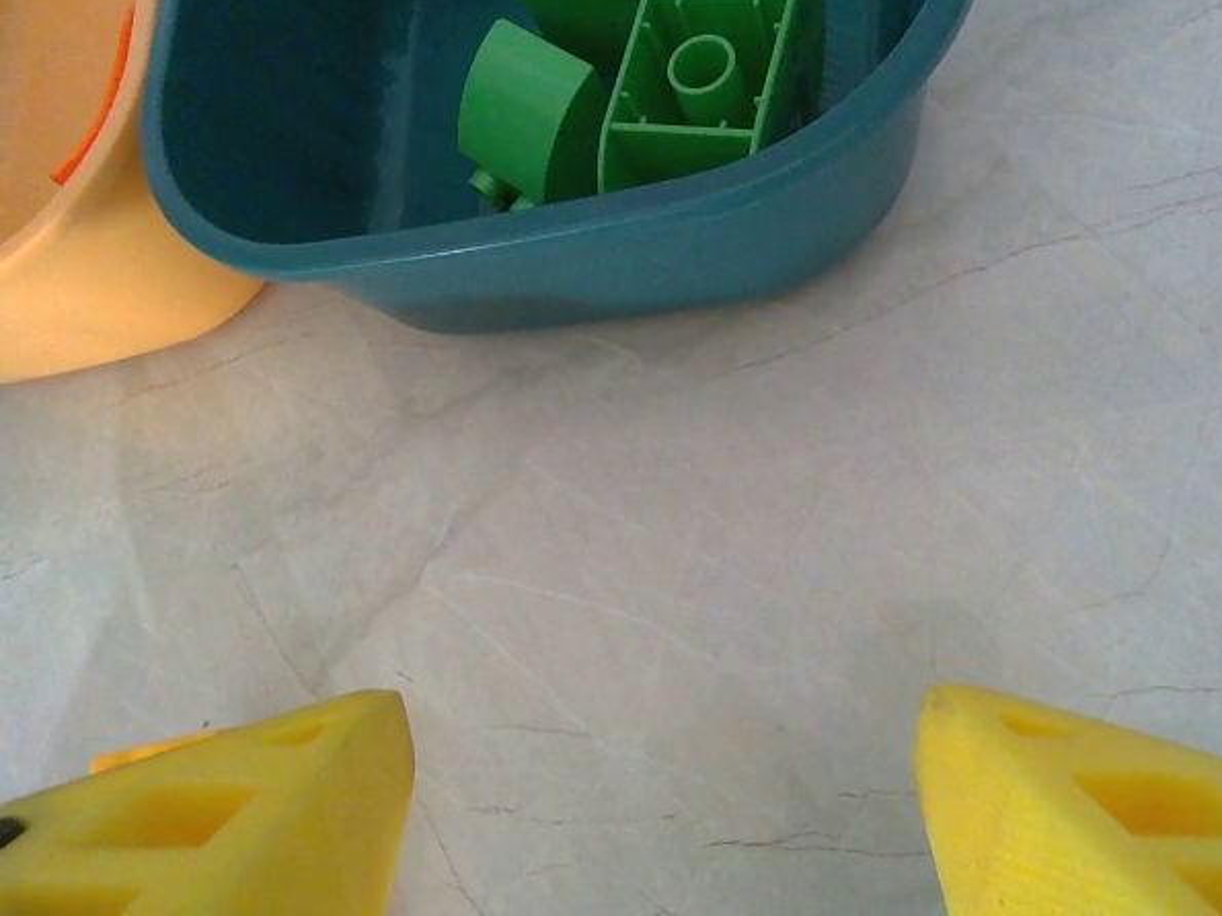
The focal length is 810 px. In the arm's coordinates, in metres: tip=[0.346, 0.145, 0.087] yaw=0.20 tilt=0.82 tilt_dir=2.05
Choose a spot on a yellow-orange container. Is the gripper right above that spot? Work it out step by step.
Yellow-orange container: at (103, 284)
Going straight down, the gripper lands at: (766, 714)
Gap right in the image ≈ -0.144 m
Gap up in the image ≈ 0.096 m
Image right, in the arm's axes = (cos(yaw), sin(yaw)) = (cos(0.20), sin(0.20)) = (0.980, 0.199)
Image up, in the arm's axes = (-sin(yaw), cos(yaw)) = (-0.199, 0.980)
Move = gap right × image right + gap up × image up = -0.144 × (0.980, 0.199) + 0.096 × (-0.199, 0.980) = (-0.160, 0.065) m
Target = tip + move = (0.346, 0.145) + (-0.160, 0.065) = (0.186, 0.210) m
Length of the move = √((-0.160)² + 0.065²) = 0.173 m
Lined up (within 0.02 m)? 0.173 ≥ 0.02, so no
